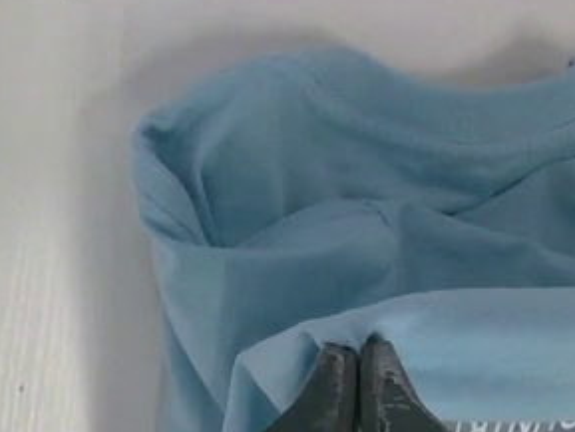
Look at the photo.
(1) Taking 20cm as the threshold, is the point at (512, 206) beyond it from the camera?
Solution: Yep
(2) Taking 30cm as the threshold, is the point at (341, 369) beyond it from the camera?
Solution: Nope
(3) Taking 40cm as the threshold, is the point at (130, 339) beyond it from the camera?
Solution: Nope
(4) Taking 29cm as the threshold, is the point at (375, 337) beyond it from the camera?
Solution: Nope
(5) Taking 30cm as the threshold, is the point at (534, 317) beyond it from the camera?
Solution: Nope
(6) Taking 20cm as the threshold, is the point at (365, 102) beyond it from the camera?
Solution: Yep
